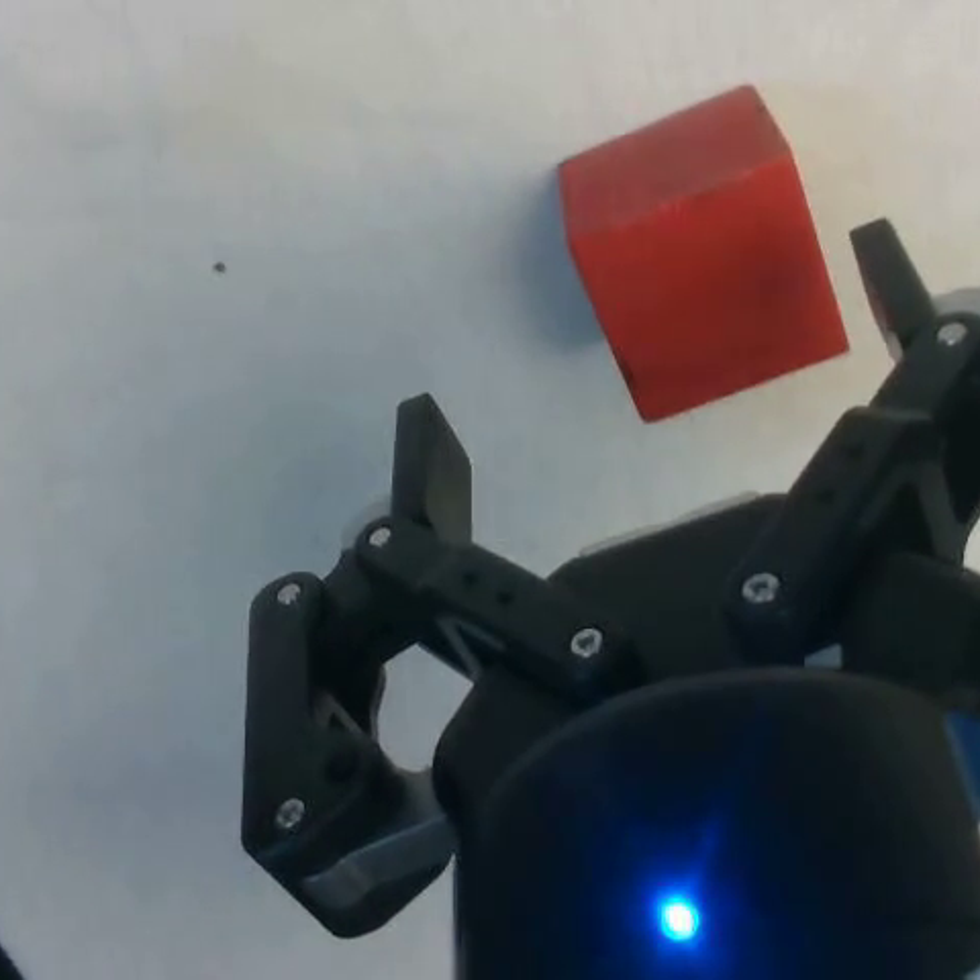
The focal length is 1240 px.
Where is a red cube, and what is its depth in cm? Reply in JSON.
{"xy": [703, 250], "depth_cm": 25.9}
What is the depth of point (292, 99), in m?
0.29
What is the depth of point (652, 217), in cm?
25.6
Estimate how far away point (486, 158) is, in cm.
30.1
